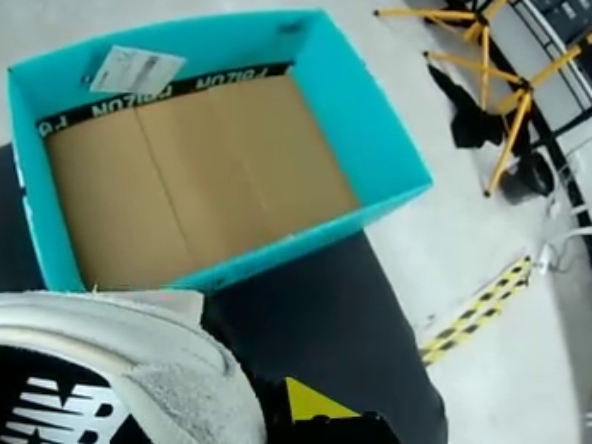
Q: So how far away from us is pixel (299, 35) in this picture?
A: About 47 centimeters.
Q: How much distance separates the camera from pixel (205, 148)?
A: About 48 centimeters.
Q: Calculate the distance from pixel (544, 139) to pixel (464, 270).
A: About 138 centimeters.
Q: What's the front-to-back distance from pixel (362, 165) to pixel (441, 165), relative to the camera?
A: About 127 centimeters.
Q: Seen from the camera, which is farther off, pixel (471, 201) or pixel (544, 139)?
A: Pixel (544, 139).
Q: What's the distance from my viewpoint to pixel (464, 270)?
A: About 160 centimeters.
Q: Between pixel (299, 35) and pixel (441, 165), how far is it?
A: About 149 centimeters.
